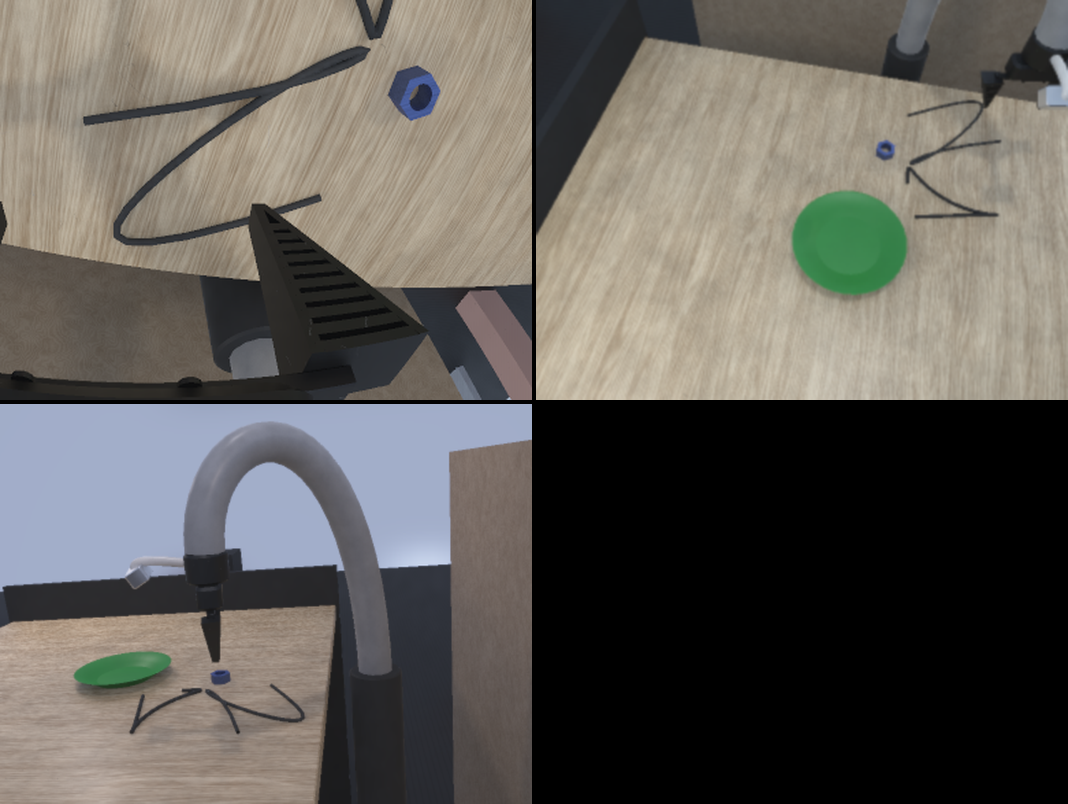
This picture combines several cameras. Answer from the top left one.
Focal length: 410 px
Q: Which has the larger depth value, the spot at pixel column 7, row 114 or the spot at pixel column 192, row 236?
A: The spot at pixel column 192, row 236.
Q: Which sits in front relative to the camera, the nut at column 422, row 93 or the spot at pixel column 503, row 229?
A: The nut at column 422, row 93.
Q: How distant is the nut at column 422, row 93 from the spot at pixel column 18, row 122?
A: 282 millimeters.
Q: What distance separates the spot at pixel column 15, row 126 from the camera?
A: 220 millimeters.
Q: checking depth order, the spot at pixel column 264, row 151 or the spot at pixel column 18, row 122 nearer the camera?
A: The spot at pixel column 18, row 122.
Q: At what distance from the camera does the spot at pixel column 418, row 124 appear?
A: 307 millimeters.
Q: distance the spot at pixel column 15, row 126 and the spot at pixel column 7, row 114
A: 10 millimeters.
